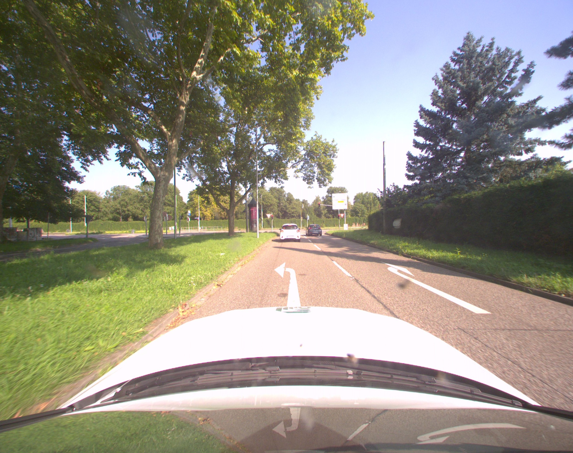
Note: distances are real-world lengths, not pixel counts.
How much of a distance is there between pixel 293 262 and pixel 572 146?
12.8m

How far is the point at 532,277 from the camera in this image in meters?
4.91

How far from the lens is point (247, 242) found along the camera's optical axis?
13.8 m

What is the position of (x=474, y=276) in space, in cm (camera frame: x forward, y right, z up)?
(596, 513, -141)

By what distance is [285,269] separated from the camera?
7054 millimetres

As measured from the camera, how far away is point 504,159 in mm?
15111

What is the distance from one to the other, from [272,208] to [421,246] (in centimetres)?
5940

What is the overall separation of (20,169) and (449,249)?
1394 inches

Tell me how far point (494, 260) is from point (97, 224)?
84.0 m

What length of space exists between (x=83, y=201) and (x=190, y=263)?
9059cm

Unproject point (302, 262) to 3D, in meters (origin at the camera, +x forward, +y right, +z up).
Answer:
(8.29, 0.46, -1.43)

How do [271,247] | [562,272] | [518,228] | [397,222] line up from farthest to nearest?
[397,222], [271,247], [518,228], [562,272]

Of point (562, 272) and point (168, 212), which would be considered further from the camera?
point (168, 212)

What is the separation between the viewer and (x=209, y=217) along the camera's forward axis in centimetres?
6648

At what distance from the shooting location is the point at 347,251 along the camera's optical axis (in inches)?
446

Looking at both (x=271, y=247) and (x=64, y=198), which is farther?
(x=64, y=198)

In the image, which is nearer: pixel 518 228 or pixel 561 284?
pixel 561 284

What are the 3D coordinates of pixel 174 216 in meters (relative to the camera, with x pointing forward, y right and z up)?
(19.09, -10.28, 0.79)

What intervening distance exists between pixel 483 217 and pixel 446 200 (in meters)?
2.69

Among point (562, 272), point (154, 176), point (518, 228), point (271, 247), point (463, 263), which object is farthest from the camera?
point (271, 247)

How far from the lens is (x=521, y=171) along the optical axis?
12841mm

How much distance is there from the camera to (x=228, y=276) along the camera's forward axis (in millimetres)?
6234

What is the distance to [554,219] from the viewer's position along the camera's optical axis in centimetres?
705
